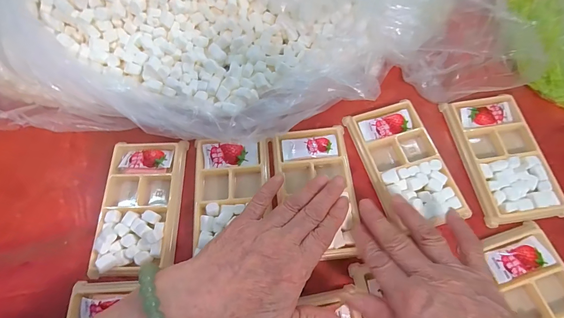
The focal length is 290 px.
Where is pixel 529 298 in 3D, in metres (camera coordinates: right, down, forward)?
(0.216, 0.122, 0.257)

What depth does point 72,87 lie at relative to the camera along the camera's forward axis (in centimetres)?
29.8

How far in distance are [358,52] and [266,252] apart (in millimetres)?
221

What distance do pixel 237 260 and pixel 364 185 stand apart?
0.15m

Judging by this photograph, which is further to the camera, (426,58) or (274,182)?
(426,58)

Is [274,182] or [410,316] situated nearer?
[410,316]

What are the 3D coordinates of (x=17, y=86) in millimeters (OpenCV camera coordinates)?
(-297, -81, 331)

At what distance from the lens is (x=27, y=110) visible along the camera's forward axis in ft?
1.01

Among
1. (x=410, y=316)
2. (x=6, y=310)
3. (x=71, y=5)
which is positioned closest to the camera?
(x=410, y=316)

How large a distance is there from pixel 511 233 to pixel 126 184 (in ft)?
1.26

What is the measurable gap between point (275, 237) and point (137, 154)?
182 millimetres

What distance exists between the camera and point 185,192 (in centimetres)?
31.2

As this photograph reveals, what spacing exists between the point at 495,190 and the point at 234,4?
34.5 centimetres

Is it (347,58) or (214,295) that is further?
(347,58)

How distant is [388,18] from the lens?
28.7 cm

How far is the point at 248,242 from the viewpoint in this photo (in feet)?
0.74

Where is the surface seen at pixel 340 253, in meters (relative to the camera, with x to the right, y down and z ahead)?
(0.054, 0.087, 0.272)

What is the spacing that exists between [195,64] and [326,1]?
16.4 cm

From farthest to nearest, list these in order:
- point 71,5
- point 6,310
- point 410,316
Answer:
point 71,5 > point 6,310 > point 410,316

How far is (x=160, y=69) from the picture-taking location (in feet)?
1.09

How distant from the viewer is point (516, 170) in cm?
29.4

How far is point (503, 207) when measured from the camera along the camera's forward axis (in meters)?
0.28

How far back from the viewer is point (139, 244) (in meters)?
0.28
